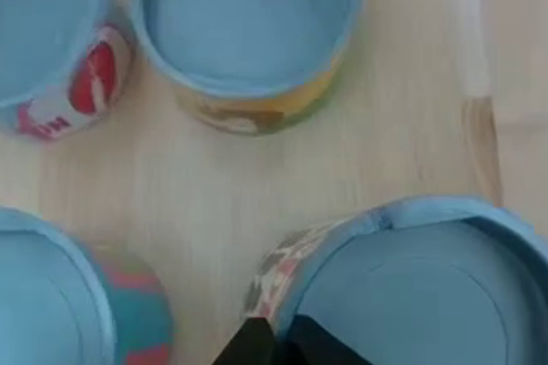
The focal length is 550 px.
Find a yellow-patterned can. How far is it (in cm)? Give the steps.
Location: (265, 38)
Edge pixels: (138, 34), (350, 34)
Apparent size = 350 - 138 = 212 px
Physical size: about 6.0 cm
Distance = focal length * physical size / apparent size = 550 * 6.0 / 212 = 15.6 cm
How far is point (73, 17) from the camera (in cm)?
16.7
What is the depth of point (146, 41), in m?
0.157
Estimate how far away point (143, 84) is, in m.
0.228
